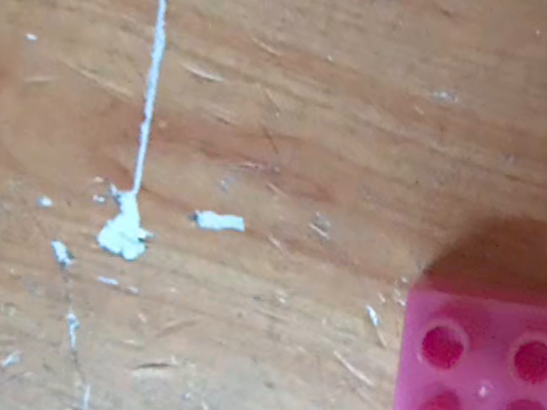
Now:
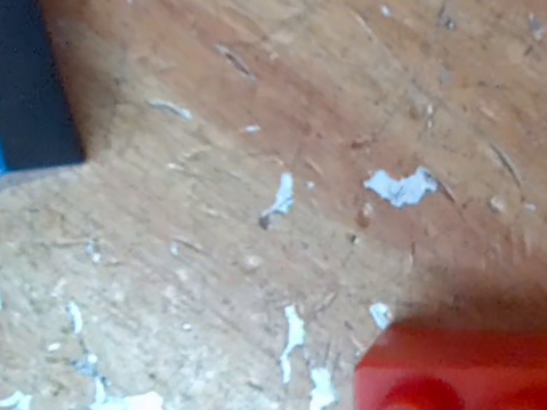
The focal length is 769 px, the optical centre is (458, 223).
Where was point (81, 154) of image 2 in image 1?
out of view
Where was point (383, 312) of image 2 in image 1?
out of view
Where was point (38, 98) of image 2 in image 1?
out of view
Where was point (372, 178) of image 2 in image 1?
out of view
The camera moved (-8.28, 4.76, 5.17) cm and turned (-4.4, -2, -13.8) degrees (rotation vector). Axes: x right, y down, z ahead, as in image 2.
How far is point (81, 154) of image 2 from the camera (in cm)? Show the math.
Match in image 1: out of view, so can't triangulate
Depth ≈ 12.9 cm
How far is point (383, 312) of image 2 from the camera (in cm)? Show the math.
Match in image 1: out of view, so can't triangulate
Depth ≈ 12.6 cm
